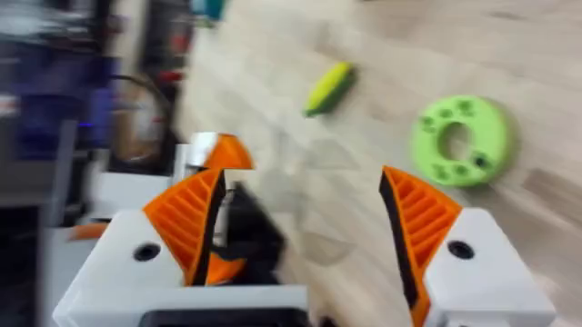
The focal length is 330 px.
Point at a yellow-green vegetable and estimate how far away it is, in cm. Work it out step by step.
Pixel: (329, 88)
Endpoints: (309, 117), (351, 62)
Span in the image = √((351 - 309)² + (117 - 62)²) = 69 px
Real span ≈ 9.2 cm
Distance from the camera = focal length · real span / span in the image = 330 · 9.2 / 69 = 44.0 cm
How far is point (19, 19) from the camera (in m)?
1.878
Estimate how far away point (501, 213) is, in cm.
30.0
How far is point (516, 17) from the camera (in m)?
0.291
